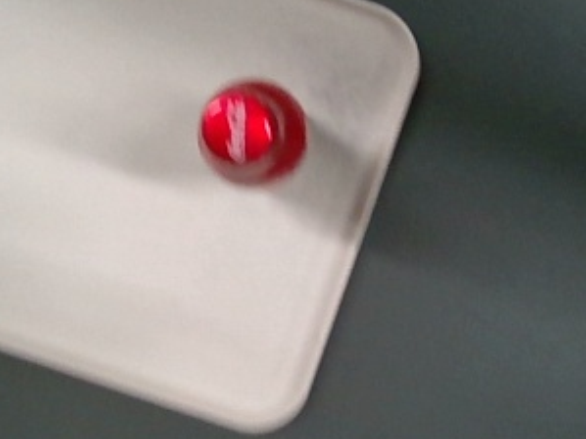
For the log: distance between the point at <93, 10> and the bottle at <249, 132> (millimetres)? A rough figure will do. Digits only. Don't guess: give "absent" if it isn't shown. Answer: 210
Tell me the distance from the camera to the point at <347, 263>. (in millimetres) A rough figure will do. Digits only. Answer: 466
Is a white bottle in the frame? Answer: Nope
